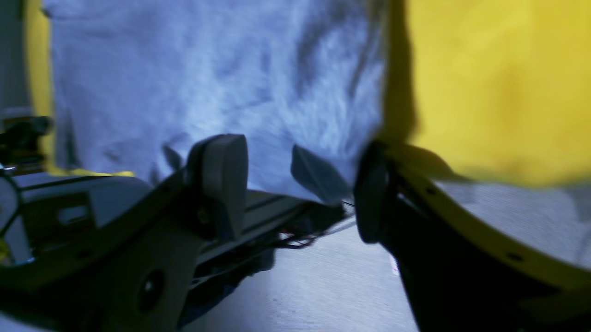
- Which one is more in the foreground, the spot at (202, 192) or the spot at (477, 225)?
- The spot at (477, 225).
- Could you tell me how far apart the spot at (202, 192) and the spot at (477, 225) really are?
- 7.9 cm.
